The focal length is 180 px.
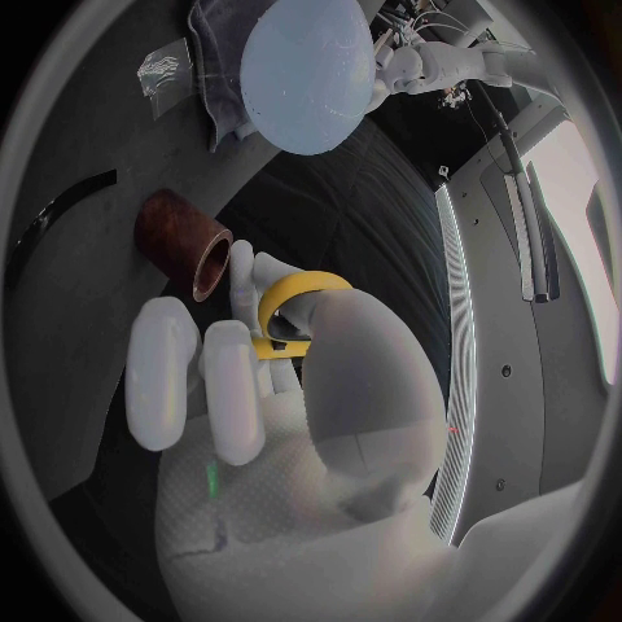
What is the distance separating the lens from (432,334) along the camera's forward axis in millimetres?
1123

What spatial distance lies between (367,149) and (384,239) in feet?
3.347

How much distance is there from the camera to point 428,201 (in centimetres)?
192.0

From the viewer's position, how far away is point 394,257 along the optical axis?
1121 mm

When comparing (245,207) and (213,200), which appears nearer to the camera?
(213,200)

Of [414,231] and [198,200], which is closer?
[198,200]

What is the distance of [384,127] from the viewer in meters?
2.007

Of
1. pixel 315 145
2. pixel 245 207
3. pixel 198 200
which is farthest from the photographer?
pixel 245 207

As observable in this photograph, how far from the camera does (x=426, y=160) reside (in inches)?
80.16

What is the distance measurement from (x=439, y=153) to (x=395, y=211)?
1.927 metres

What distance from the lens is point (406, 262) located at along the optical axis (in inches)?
46.39

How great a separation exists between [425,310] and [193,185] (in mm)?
1451

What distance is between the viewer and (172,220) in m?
0.150

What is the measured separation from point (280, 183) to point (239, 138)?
2.293 ft

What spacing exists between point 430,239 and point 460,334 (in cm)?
88.3

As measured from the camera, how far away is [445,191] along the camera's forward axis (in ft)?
6.793

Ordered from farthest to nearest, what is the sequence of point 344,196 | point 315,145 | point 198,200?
point 344,196 > point 198,200 > point 315,145

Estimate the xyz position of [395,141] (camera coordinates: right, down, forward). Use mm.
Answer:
(1436, -2172, 2081)

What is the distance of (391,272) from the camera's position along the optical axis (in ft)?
3.501

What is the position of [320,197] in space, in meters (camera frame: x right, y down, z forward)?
(0.086, -0.542, 0.960)

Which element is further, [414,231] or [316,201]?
[414,231]

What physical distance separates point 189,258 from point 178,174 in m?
0.116

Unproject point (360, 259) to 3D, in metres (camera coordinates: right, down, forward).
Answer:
(0.317, -0.236, 0.970)
